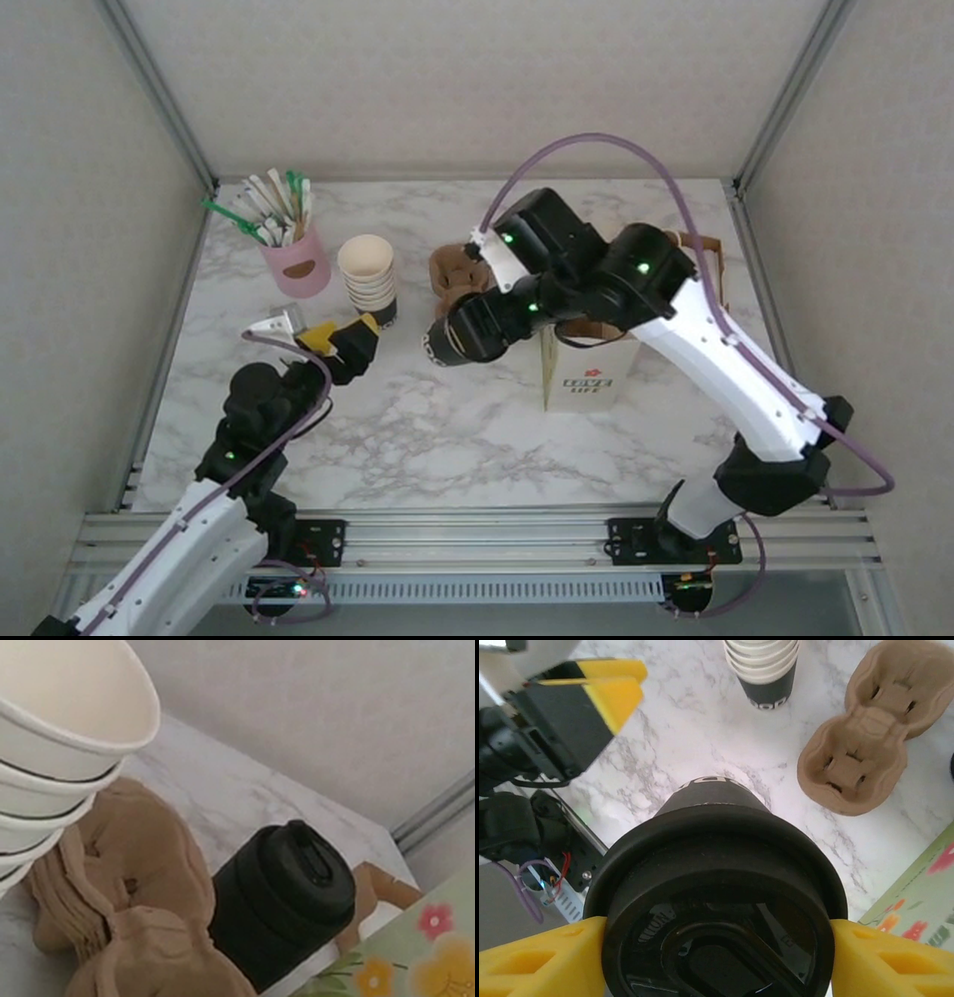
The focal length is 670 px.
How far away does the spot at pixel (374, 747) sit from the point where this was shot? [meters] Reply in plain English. The depth of the spot at pixel (374, 747) is 0.855 metres.
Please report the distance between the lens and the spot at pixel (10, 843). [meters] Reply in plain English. The range from the camera to the spot at pixel (10, 843) is 0.189 metres.
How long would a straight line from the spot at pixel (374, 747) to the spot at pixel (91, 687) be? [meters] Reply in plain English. The distance separating the spot at pixel (374, 747) and the spot at pixel (91, 687) is roughly 0.675 metres.
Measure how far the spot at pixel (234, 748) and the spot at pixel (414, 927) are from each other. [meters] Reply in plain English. The 3D distance between the spot at pixel (234, 748) and the spot at pixel (414, 927) comes to 0.394 metres.
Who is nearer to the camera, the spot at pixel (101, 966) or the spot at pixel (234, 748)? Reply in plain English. From the camera's viewpoint, the closer of the spot at pixel (101, 966) and the spot at pixel (234, 748) is the spot at pixel (101, 966).
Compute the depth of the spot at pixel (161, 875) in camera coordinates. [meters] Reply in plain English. Seen from the camera, the spot at pixel (161, 875) lies at a depth of 0.405 metres.
